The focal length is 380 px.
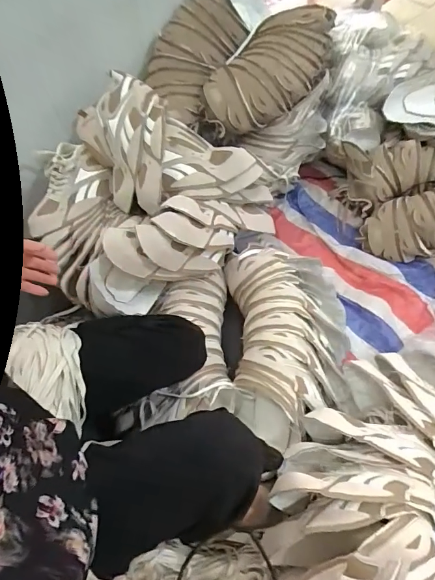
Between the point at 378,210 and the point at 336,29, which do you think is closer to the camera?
the point at 378,210

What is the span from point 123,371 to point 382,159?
2.496 feet

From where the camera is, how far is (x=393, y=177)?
902 millimetres

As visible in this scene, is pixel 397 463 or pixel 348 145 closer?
pixel 397 463

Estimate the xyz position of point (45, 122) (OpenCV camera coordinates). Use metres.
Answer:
(-0.468, -0.456, 1.030)

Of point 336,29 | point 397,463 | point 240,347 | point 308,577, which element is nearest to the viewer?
point 308,577

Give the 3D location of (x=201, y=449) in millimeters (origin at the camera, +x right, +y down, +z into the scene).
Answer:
(-17, 171, 406)

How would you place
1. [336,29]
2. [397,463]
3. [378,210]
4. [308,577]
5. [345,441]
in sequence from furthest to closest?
[336,29] > [378,210] > [345,441] > [397,463] > [308,577]

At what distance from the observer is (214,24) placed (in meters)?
0.870

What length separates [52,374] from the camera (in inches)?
19.42

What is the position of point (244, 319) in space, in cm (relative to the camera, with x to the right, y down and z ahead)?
(5.7, 6.3, 80.4)

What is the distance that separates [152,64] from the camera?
89.1 cm

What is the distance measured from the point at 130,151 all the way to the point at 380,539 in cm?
74.8

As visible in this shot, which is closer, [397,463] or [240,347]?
[397,463]

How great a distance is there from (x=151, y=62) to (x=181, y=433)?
0.848 meters

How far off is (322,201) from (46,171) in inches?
27.22

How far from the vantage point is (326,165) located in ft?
3.574

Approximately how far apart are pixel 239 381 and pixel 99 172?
0.512 metres

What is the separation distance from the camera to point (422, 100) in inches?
37.96

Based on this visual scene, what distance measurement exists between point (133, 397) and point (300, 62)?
2.599 ft

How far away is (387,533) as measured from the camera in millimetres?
516

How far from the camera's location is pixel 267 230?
0.831 meters

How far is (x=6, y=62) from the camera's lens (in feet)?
3.146
